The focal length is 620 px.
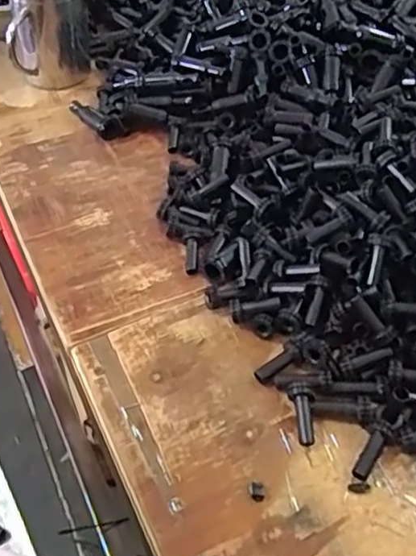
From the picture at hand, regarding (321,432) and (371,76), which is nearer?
(321,432)

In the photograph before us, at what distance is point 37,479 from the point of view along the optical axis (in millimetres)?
1159

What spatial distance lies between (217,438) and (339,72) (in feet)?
1.18

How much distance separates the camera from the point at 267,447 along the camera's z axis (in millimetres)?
429

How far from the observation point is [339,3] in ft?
2.12

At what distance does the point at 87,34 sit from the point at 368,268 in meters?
0.44

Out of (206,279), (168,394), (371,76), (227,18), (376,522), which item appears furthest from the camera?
(227,18)

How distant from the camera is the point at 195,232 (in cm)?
52.7

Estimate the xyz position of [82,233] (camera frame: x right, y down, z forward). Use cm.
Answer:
(-10.8, -3.9, 53.1)

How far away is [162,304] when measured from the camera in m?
0.49

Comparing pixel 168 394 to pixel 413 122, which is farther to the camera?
pixel 413 122

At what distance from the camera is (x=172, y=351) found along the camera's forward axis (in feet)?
1.53

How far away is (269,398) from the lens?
1.471ft

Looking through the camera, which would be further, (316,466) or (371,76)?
(371,76)

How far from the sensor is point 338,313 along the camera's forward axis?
0.47 metres

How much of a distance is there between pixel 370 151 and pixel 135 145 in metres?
0.23

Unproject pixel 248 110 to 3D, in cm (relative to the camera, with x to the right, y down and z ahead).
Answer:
(4.0, -16.4, 59.7)

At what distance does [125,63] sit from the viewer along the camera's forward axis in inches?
26.42

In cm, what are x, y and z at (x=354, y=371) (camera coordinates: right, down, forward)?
(10.0, 6.2, 45.1)

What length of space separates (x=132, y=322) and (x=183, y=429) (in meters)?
0.09

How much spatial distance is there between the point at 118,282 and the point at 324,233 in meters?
0.17

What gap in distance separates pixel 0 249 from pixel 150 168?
1.843ft

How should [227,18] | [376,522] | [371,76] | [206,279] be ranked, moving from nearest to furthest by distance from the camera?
[376,522] < [206,279] < [371,76] < [227,18]
